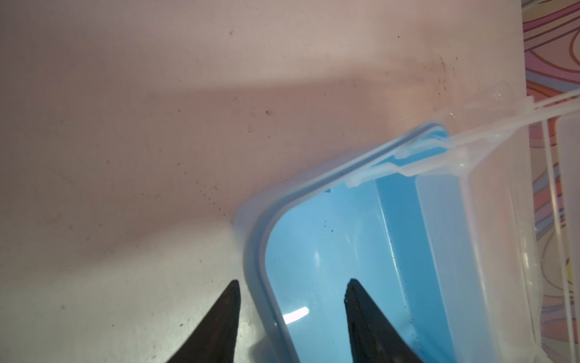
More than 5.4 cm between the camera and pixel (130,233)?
Yep.
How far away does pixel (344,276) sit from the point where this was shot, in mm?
It's roughly 184 mm from the lens.
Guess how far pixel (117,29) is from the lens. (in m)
About 0.114 m from the camera.
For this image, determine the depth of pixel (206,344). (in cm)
I'd say 6.0 cm.
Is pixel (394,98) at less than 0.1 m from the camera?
Nope.
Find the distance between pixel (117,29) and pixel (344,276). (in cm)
The distance is about 22.8 cm.
